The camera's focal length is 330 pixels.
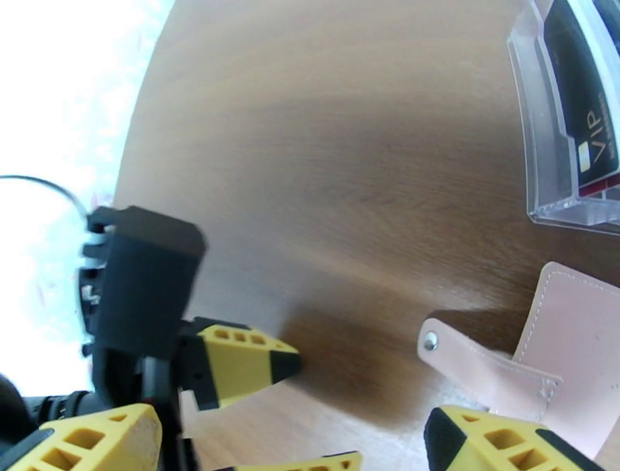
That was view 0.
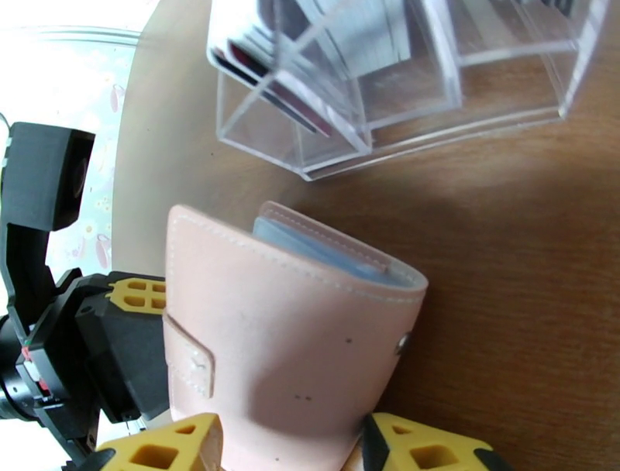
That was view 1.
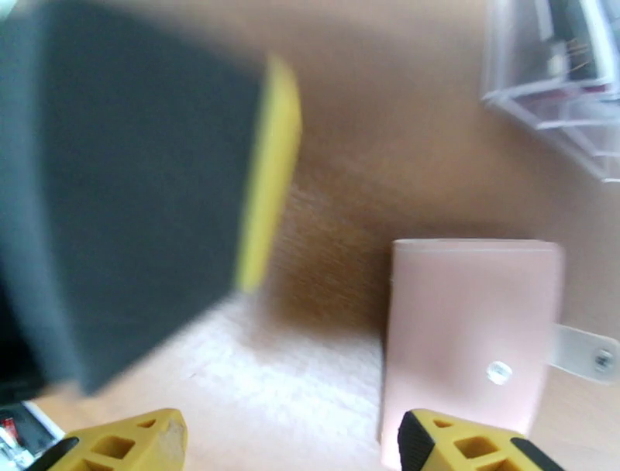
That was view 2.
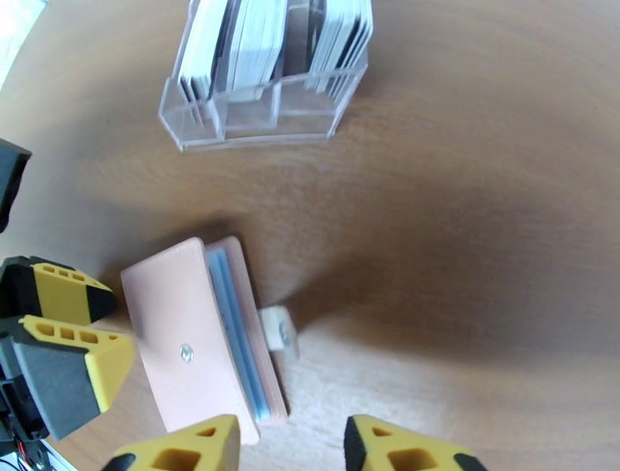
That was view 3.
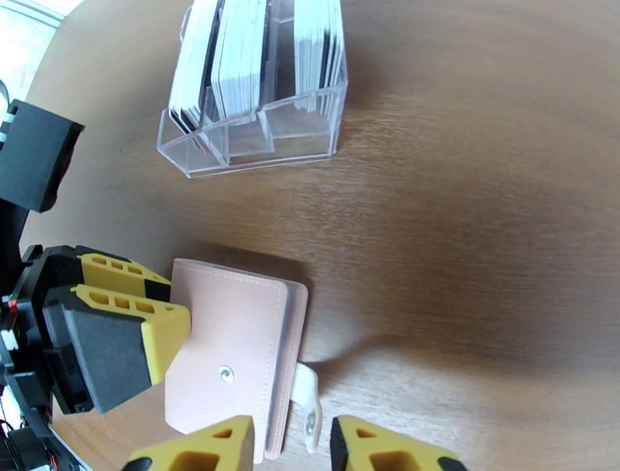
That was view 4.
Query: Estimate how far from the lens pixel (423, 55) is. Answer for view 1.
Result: roughly 7.6 centimetres
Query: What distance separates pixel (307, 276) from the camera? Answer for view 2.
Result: roughly 14.0 centimetres
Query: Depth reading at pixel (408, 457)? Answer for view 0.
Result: roughly 15.7 centimetres
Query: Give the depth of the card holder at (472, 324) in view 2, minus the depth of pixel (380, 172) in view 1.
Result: 2.3 centimetres
